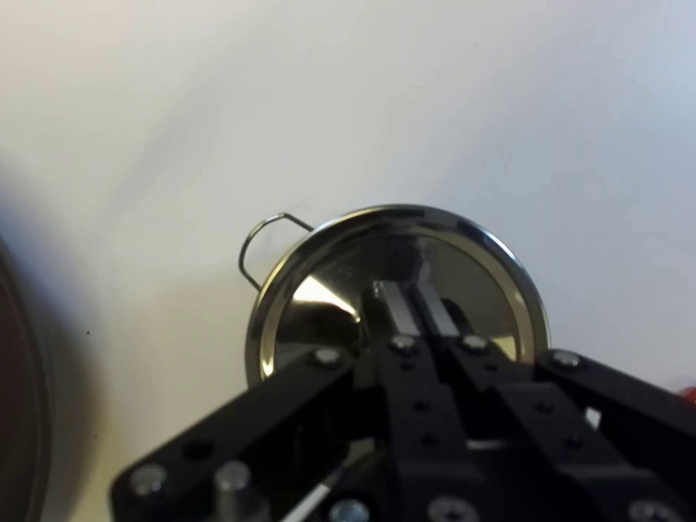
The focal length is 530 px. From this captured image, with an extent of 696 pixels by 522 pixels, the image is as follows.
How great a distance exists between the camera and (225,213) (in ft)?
0.91

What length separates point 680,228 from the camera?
0.931 ft

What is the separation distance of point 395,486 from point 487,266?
13.2cm

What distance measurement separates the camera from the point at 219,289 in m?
0.28

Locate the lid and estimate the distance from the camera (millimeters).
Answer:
(327, 271), 203 millimeters

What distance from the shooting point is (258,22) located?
268 millimetres

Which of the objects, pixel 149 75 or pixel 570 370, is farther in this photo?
pixel 149 75

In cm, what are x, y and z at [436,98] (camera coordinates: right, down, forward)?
(4.4, -8.2, 27.4)

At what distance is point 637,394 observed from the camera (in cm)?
11.4

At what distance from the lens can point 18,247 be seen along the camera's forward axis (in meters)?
0.28

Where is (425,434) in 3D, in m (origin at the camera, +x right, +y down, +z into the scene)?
(0.013, 0.030, 0.092)

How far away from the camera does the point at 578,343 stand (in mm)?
288

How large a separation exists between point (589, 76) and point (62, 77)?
0.27 m

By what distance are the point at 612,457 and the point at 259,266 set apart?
0.701 feet

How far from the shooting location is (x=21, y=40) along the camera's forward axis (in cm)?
26.5

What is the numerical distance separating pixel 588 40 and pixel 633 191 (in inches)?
3.07

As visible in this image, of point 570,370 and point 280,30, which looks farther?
point 280,30
